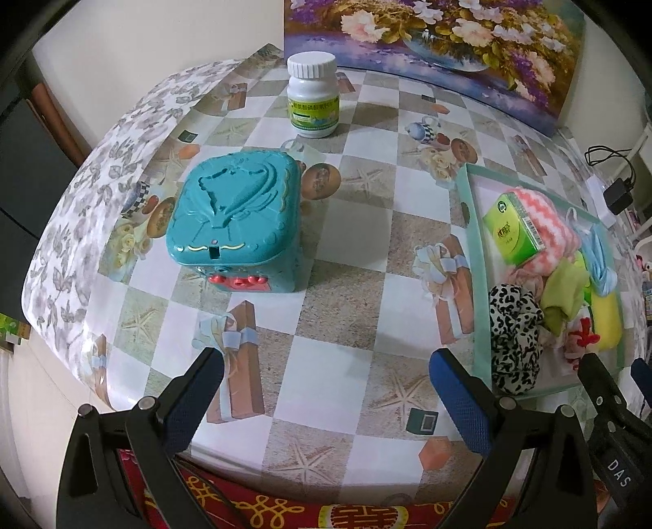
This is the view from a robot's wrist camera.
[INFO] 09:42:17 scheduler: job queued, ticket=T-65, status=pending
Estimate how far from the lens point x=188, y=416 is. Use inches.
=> 2.7
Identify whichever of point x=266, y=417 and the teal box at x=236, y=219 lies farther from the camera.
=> point x=266, y=417
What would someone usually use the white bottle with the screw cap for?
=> A bottle like that is usually used to store pills or supplements.
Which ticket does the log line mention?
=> The log line mentions ticket T-65.
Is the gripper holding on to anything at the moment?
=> No, nothing.
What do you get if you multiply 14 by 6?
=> Multiplying 14 by 6 gives 84.
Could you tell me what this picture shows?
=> Black robot arms reach over a table with a patterned cloth, where a turquoise lidded box, a white bottle and a tray of colourful cloth items sit in front of a floral painting.
